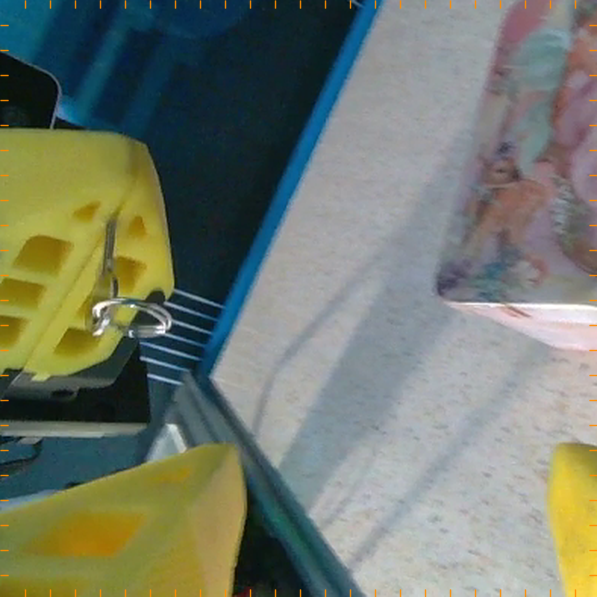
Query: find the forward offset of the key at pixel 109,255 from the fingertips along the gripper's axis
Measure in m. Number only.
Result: 0.059
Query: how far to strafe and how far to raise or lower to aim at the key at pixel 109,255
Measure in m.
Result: 0.068 to the left and 0.009 up
